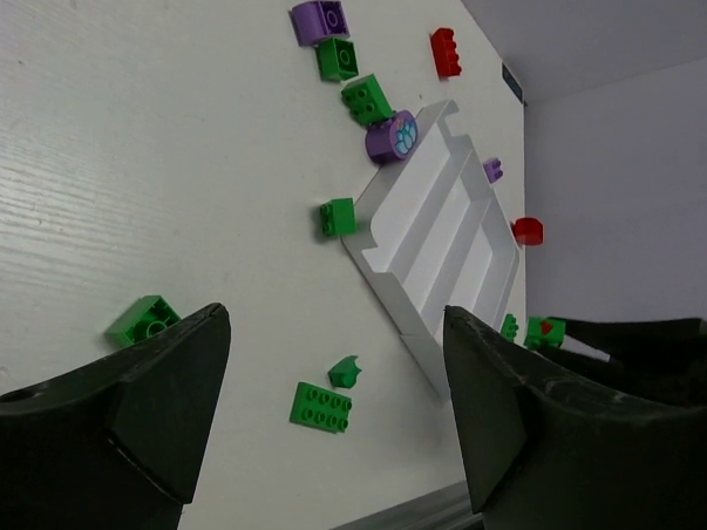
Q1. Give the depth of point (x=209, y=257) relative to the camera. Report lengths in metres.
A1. Maybe 0.327 metres.

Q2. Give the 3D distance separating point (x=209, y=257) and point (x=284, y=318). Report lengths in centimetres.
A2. ~8.5 centimetres

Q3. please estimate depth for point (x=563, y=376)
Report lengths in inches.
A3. The depth is 3.5 inches.

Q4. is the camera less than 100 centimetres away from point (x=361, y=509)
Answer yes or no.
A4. Yes

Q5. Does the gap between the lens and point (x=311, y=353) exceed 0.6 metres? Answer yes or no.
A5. No

